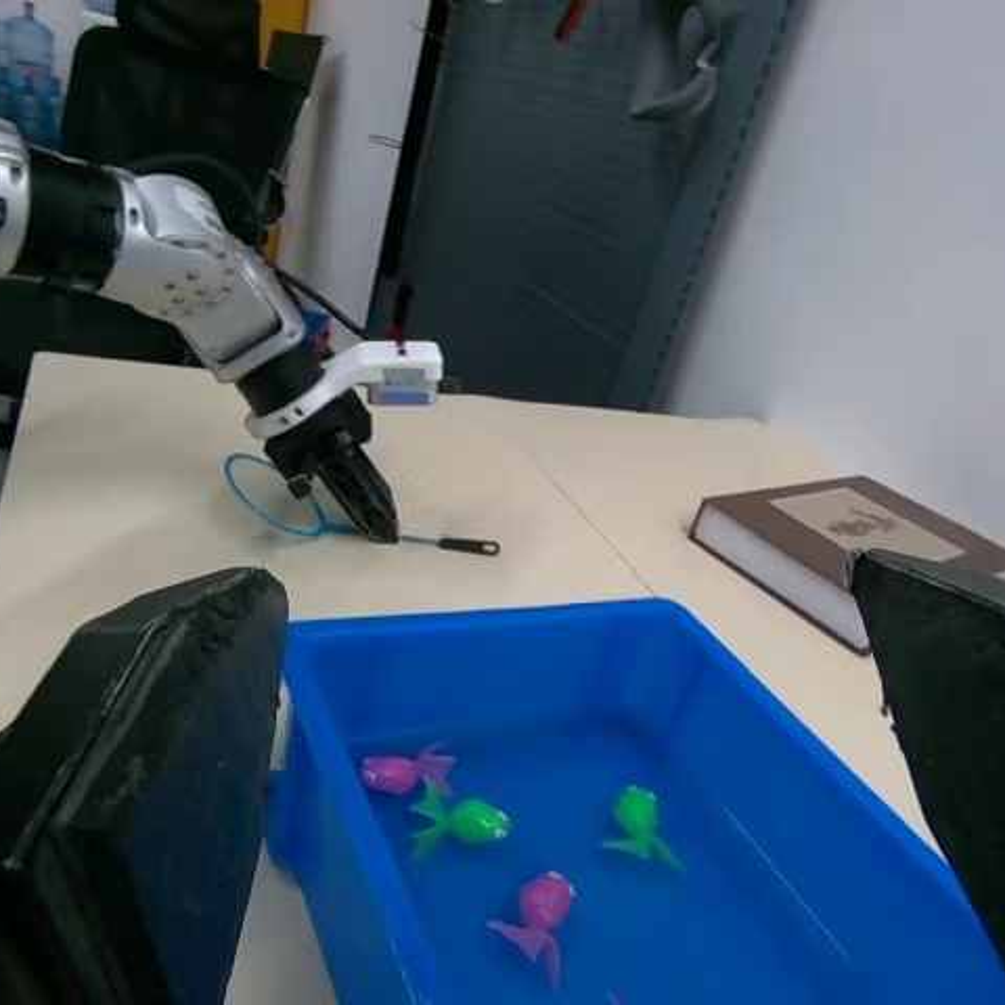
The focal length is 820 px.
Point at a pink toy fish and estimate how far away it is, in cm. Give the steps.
Pixel: (547, 899)
Opposite edges: (526, 951), (575, 897)
Apparent size = √((575 - 526)² + (951 - 897)²) = 73 px
Real size ≈ 2.6 cm
Distance from the camera = focal length · real size / apparent size = 820 · 2.6 / 73 = 29.2 cm
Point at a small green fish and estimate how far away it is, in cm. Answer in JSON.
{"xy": [476, 821], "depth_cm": 31.1}
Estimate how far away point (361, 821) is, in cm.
23.7
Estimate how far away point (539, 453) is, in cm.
72.4
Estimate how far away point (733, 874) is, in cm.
32.9
